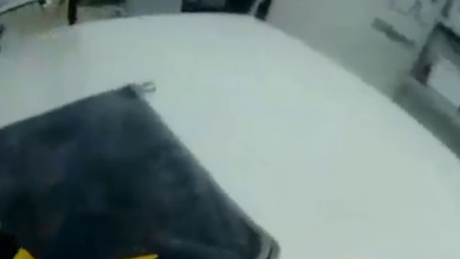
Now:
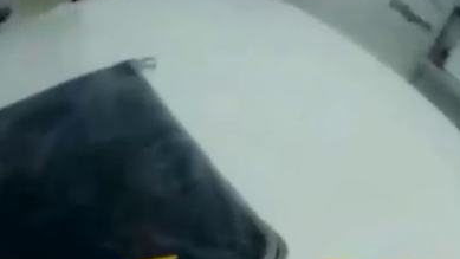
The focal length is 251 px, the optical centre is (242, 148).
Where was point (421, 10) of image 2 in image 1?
[404, 28]
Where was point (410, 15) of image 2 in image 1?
[394, 35]
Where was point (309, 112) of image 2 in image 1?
[295, 132]
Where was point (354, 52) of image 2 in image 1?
[337, 74]
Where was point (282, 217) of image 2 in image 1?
[274, 223]
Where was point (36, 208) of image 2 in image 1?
[49, 216]
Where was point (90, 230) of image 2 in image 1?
[103, 234]
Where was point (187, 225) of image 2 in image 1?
[191, 229]
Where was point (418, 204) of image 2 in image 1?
[400, 210]
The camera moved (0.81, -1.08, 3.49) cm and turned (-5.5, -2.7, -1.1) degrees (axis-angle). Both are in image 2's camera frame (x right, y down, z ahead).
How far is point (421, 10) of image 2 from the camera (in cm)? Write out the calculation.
In image 1: (404, 28)
Lens distortion: too large to triangulate
Depth: about 159.2 cm
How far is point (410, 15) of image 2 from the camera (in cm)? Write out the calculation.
In image 1: (394, 35)
Lens distortion: too large to triangulate
Depth: about 169.9 cm
